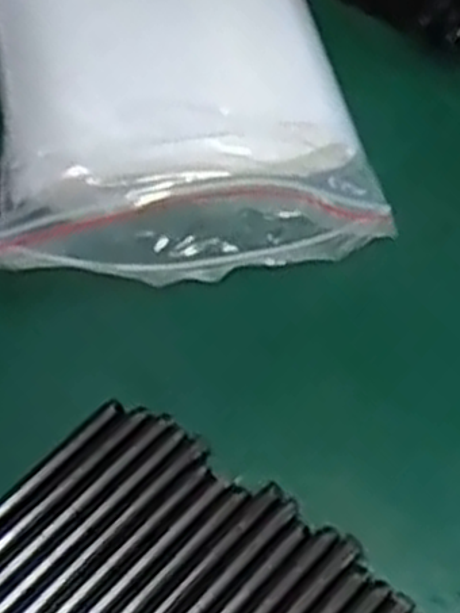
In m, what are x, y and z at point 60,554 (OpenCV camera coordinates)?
(-0.053, 0.078, 0.330)

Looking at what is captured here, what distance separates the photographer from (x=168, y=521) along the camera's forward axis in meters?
0.331

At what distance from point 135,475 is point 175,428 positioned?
0.074 feet

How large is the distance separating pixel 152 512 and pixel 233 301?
0.098m

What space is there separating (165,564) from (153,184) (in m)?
0.139

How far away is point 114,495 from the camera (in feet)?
1.116

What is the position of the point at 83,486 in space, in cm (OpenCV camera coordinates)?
(-4.8, 6.0, 34.5)

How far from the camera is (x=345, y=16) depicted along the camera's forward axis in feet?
1.633

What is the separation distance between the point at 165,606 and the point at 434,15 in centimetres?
28.7

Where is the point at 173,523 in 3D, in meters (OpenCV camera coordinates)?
(-0.018, 0.069, 0.331)

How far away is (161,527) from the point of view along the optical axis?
1.083ft

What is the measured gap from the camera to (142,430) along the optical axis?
0.355 metres

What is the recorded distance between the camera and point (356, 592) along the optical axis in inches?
12.14

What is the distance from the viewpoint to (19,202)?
408 millimetres

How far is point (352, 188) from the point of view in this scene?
0.403 m

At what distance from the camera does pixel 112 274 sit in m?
0.401

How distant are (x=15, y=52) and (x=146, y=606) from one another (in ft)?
0.834
